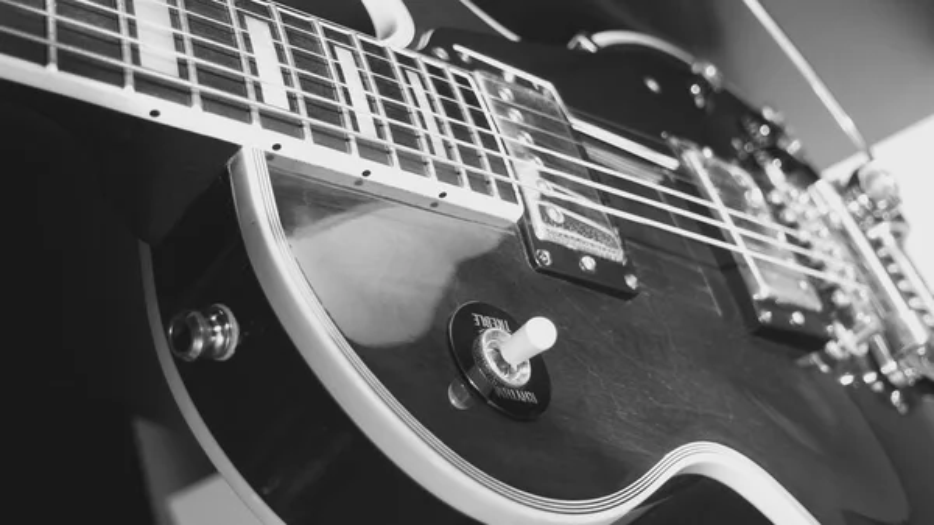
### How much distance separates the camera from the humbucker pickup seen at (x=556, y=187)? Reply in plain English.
The depth is 45.9 cm.

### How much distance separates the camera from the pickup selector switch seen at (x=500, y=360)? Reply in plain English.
The depth is 38.7 cm.

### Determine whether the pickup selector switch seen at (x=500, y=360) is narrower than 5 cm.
yes

